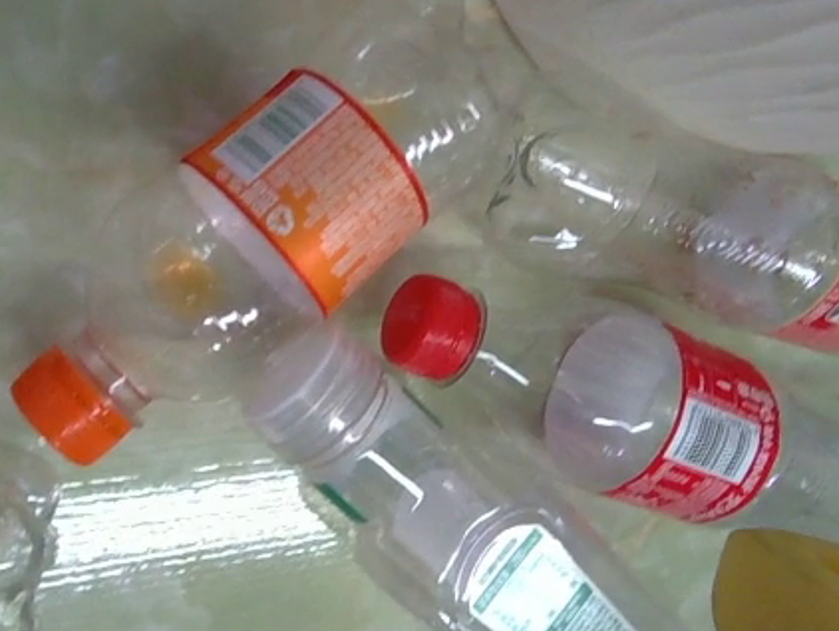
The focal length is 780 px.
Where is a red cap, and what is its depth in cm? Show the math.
Position in the image: (432, 323)
Endpoints: (410, 372), (454, 283)
Size in pixels = √((454 − 410)² + (372 − 283)²) = 99 px
Real size ≈ 3.0 cm
Depth = focal length × real size ÷ size in pixels = 780 × 3.0 ÷ 99 = 23.6 cm
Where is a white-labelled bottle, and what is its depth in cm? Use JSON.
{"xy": [468, 534], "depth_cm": 23.0}
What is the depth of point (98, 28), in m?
0.227
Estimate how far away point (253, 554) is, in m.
0.257
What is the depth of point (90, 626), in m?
0.240
